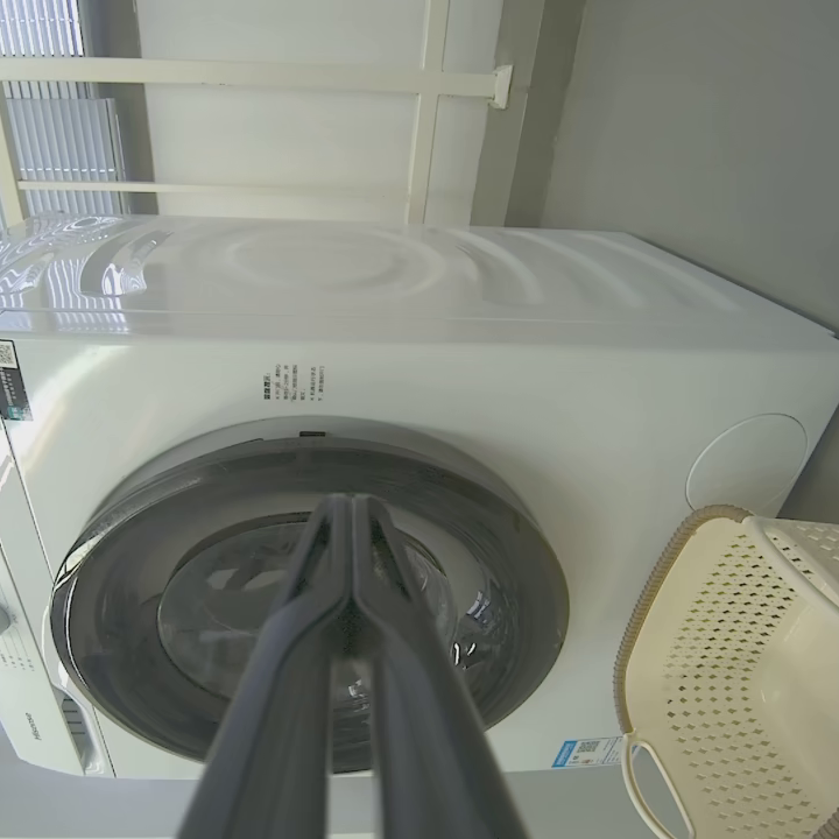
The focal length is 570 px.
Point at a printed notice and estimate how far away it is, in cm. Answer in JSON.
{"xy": [294, 382], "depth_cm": 41.5}
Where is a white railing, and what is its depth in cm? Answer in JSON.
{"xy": [423, 79], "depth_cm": 101.2}
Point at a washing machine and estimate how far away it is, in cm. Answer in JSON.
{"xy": [133, 380], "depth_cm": 40.8}
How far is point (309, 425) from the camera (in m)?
0.42
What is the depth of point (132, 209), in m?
1.17
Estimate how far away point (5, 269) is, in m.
0.49
